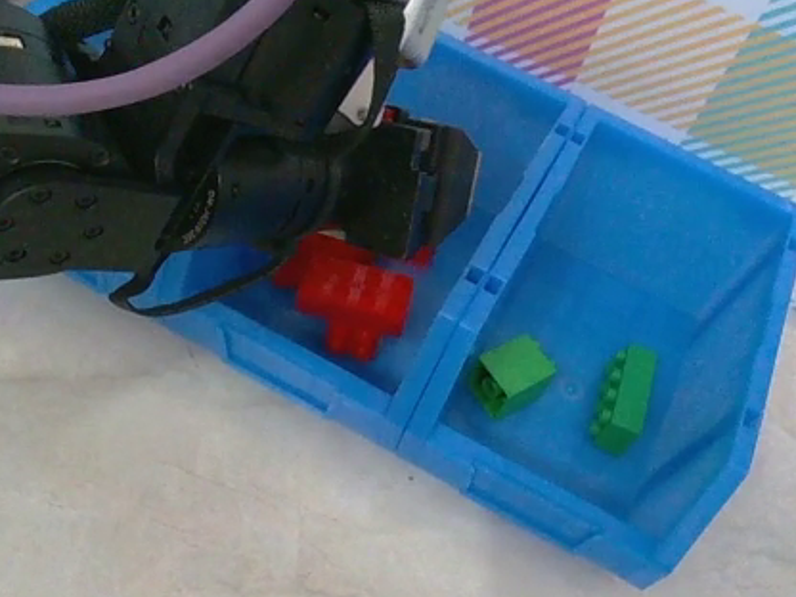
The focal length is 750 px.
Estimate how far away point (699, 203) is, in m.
0.473
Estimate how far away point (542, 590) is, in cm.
41.6
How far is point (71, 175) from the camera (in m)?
0.214
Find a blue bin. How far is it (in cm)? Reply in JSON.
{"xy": [607, 242], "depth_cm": 52.5}
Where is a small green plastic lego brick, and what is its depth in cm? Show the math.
Position in the image: (513, 372)
Opposite edges: (479, 398), (543, 352)
Apparent span = sqrt((543 - 479)^2 + (398 - 352)^2) = 79 px
Real span: about 4.8 cm
Depth = focal length * real span / apparent span = 750 * 4.8 / 79 = 45.6 cm
